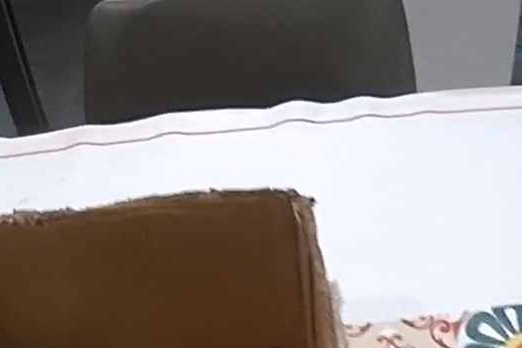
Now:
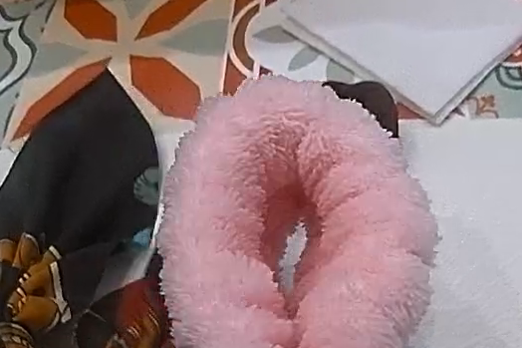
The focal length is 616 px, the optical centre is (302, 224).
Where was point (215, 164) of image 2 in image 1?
out of view
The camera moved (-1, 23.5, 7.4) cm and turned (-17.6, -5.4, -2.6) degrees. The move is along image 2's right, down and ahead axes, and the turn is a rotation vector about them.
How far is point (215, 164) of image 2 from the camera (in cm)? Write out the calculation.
Match in image 1: out of view, so can't triangulate
Depth ≈ 11.0 cm
